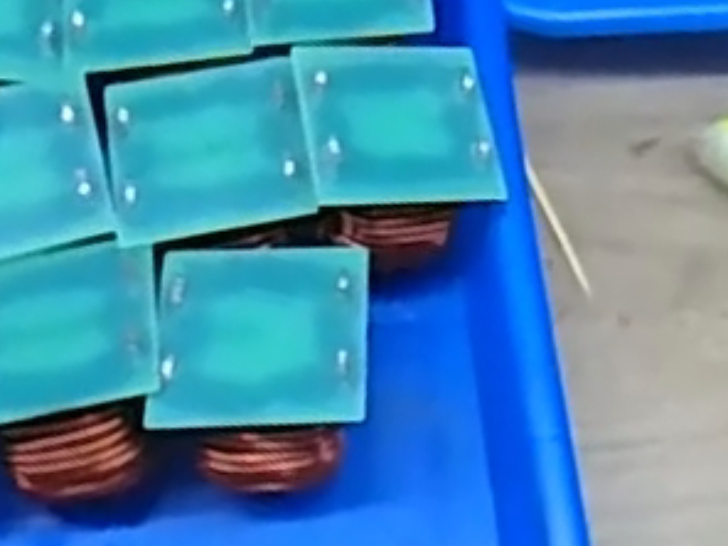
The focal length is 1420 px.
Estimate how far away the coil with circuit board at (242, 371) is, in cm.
33.5
